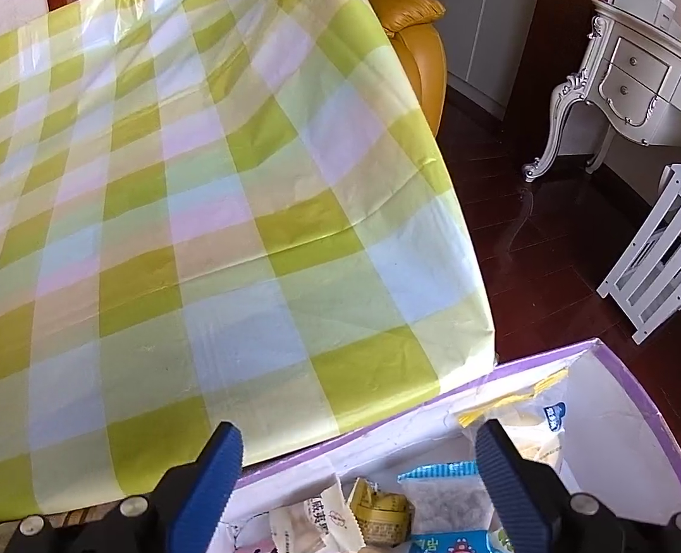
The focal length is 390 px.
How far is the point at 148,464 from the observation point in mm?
152

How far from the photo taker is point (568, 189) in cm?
140.4

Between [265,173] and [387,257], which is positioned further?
[265,173]

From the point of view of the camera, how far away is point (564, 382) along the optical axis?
0.254 metres

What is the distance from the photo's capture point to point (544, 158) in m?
1.293

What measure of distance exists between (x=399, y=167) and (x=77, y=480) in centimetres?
25.0

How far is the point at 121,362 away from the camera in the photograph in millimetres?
186

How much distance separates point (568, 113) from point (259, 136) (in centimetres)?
135.7

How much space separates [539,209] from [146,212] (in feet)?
4.432

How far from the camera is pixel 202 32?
0.395 m

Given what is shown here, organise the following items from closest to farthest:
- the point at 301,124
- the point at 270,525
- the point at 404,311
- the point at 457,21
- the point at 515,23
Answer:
the point at 404,311
the point at 270,525
the point at 301,124
the point at 515,23
the point at 457,21

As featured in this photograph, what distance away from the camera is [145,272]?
8.93 inches

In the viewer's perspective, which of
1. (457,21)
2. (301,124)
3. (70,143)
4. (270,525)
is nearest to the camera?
(270,525)

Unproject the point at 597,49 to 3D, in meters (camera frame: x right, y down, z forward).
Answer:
(0.793, -0.767, 0.890)

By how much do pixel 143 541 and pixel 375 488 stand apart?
0.222 meters

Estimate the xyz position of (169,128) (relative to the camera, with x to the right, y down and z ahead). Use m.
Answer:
(-0.164, -0.146, 0.331)

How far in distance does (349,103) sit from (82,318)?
0.222m

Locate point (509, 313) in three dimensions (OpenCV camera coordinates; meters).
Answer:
(0.452, 0.092, 0.976)

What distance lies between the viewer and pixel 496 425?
0.327ft

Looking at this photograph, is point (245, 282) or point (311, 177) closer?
point (245, 282)

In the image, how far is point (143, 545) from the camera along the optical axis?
0.058 m

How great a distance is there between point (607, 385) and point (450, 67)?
211.0 cm
